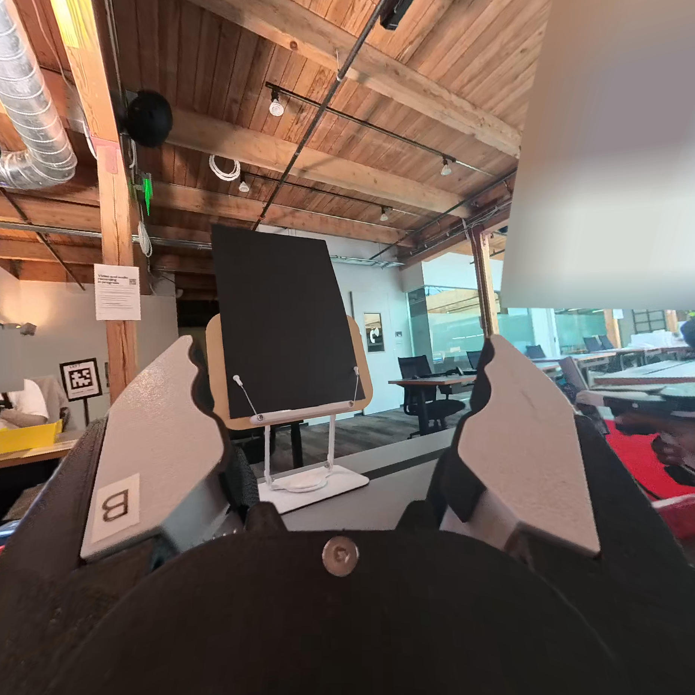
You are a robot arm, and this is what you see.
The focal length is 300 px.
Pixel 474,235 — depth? 5.00m.
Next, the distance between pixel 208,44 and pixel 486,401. 3.37m.
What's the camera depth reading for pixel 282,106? 2.64m.
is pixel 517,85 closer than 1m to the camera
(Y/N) N.
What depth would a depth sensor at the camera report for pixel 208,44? 2.28m.
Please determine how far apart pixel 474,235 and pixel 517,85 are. 2.24m.
